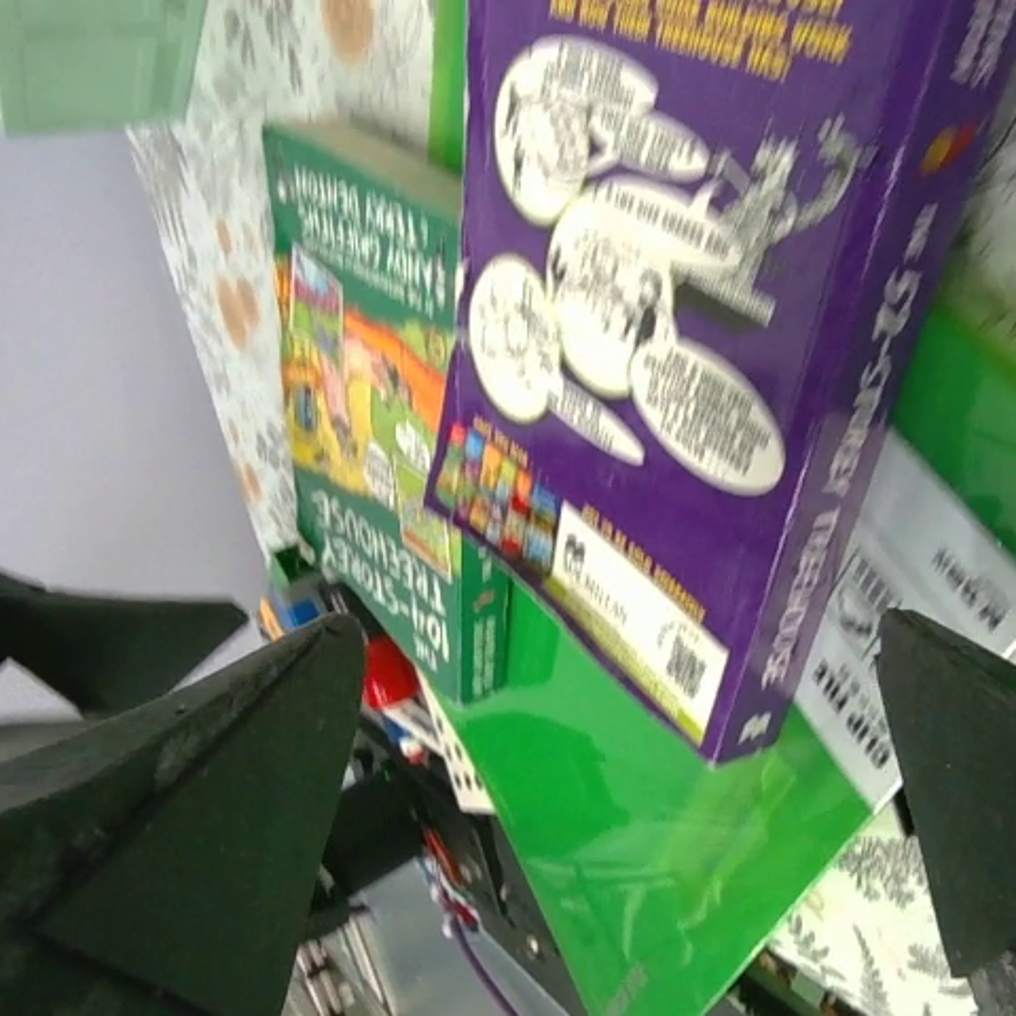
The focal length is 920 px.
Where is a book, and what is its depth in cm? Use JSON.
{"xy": [363, 202], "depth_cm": 30.1}
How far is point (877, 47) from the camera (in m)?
0.14
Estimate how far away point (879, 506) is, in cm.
18.5
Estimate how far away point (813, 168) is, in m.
0.16
